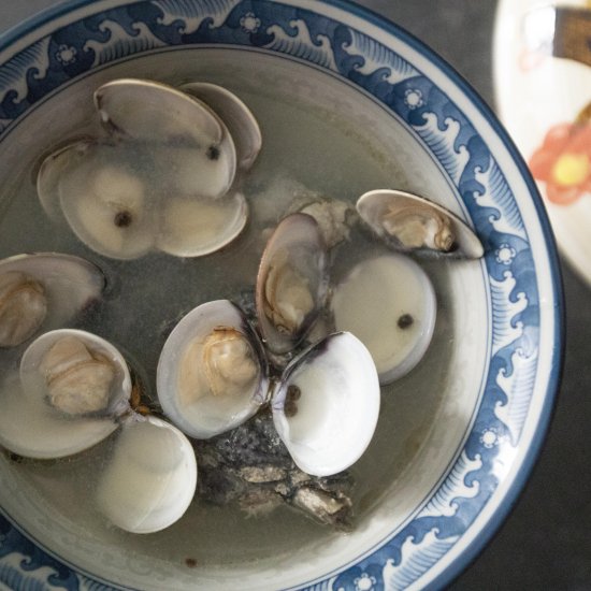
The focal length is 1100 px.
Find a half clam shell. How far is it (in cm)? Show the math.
Location: (328, 405)
Opposite edges: (313, 474), (344, 332)
Size in pixels = √((344 - 313)² + (474 - 332)²) = 145 px
Physical size ≈ 4.6 cm
Depth = focal length · physical size / size in pixels = 1100 · 4.6 / 145 = 34.9 cm
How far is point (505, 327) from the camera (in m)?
0.345
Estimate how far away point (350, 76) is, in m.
0.345
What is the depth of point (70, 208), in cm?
35.5
